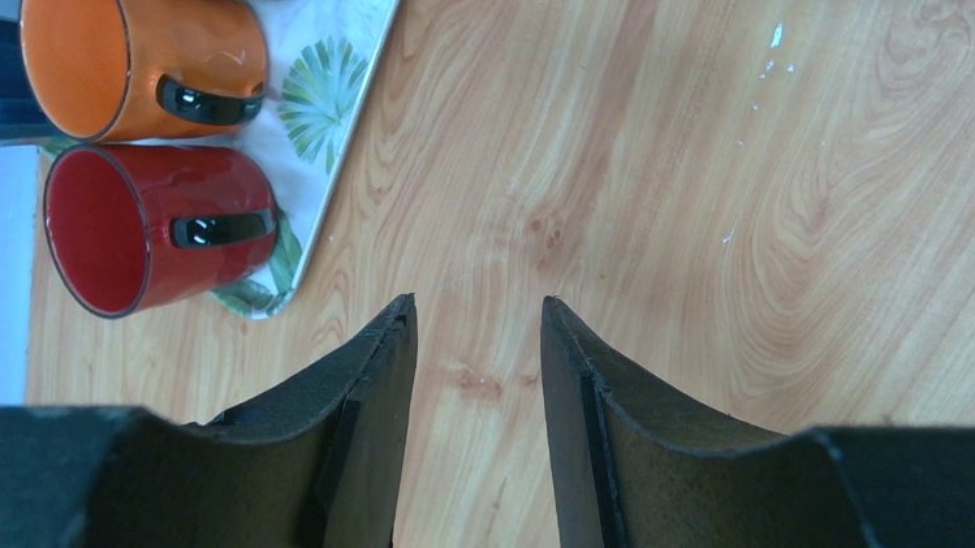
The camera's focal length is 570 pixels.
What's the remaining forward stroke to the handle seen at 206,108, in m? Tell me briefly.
0.127 m or so.
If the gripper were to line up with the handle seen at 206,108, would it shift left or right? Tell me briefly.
Left, I think.
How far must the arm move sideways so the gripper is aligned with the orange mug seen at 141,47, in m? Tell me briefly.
About 0.150 m to the left, I think.
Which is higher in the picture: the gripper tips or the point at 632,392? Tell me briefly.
The gripper tips are higher in the picture.
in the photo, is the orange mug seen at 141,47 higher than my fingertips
Yes.
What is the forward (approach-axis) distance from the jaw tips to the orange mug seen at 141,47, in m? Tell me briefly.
0.141 m forward.
